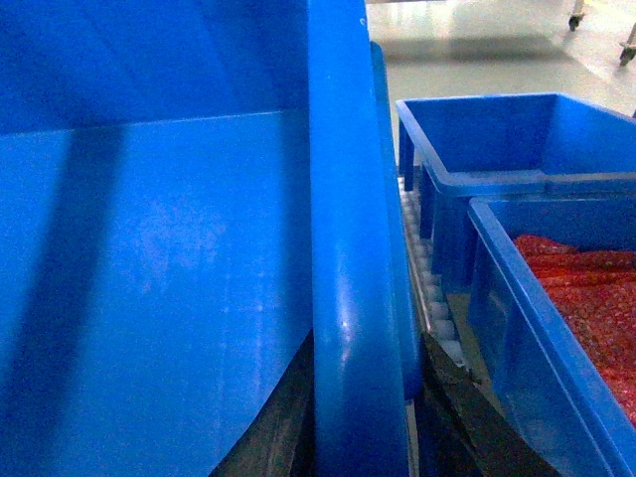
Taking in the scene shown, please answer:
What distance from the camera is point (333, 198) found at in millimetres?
82

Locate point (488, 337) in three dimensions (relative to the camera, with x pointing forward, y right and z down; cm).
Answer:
(42.4, 17.3, 9.7)

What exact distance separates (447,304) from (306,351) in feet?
1.57

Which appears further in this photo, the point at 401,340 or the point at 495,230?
the point at 495,230

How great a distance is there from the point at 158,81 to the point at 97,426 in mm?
218

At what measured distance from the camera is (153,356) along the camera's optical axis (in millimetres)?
232

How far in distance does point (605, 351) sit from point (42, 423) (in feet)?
1.37

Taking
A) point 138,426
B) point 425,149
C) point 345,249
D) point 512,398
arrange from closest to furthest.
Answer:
point 345,249
point 138,426
point 512,398
point 425,149

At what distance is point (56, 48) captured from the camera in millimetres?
253

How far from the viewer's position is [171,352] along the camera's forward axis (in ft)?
0.76

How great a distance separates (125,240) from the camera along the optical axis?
0.27 meters

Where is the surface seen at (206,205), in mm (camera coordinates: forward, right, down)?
(270, -81, -28)

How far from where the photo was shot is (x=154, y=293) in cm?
24.8

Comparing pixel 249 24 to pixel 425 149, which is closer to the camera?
pixel 249 24

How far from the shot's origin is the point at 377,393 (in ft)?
0.23

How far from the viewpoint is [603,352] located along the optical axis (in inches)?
13.42

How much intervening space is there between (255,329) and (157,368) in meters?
0.06

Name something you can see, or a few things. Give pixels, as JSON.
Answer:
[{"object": "empty blue crate", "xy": [496, 160]}]
